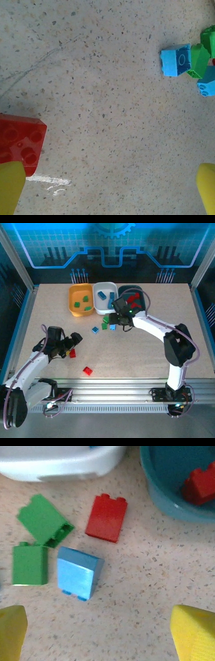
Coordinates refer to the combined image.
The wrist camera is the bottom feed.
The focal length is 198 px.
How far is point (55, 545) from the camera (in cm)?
20.3
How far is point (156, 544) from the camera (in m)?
0.189
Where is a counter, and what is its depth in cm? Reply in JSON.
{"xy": [160, 570], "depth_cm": 18.6}
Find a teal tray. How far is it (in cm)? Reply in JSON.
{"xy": [165, 464], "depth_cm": 19.0}
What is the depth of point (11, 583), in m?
0.208
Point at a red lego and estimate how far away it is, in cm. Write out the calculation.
Location: (107, 518)
Endpoints: (100, 539), (112, 498)
Span in pixels = sqrt((112 - 100)^2 + (539 - 498)^2) = 43 px
Actual span ≈ 4.0 cm
Distance = focal length * actual span / span in pixels = 198 * 4.0 / 43 = 18.4 cm
